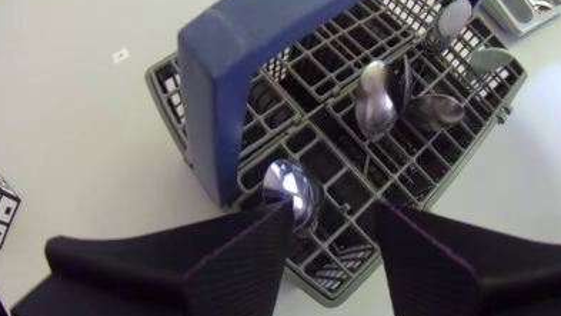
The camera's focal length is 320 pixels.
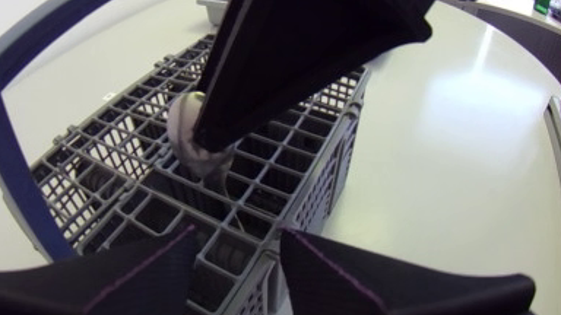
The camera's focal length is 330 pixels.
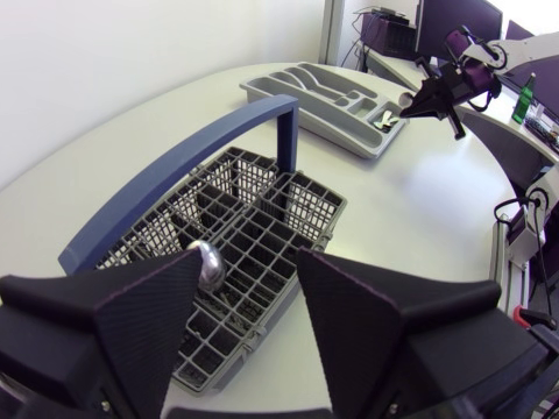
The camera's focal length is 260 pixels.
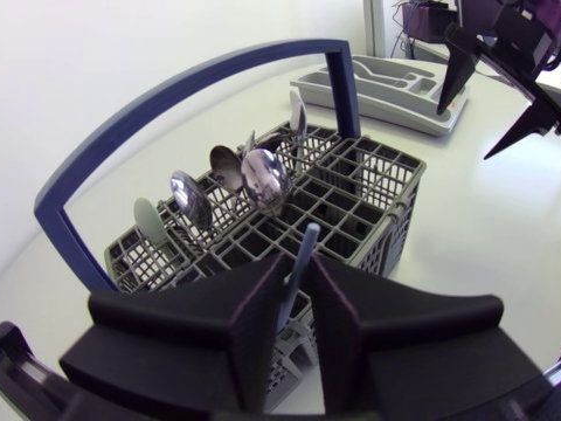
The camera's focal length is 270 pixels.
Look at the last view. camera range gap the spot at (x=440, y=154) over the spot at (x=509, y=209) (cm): 10.7
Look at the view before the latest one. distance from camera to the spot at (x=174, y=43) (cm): 59.4
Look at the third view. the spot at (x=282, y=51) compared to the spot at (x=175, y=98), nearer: spot at (x=175, y=98)
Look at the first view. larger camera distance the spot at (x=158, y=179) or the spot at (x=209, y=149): spot at (x=158, y=179)
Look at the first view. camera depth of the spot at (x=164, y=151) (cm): 26.9
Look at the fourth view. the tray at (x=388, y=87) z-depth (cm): 46.4
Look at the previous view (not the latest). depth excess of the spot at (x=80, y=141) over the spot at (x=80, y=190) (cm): 9.7
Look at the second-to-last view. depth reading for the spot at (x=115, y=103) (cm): 55.1
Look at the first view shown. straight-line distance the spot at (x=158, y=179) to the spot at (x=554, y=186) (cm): 42.6
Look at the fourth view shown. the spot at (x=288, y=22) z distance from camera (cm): 75.0
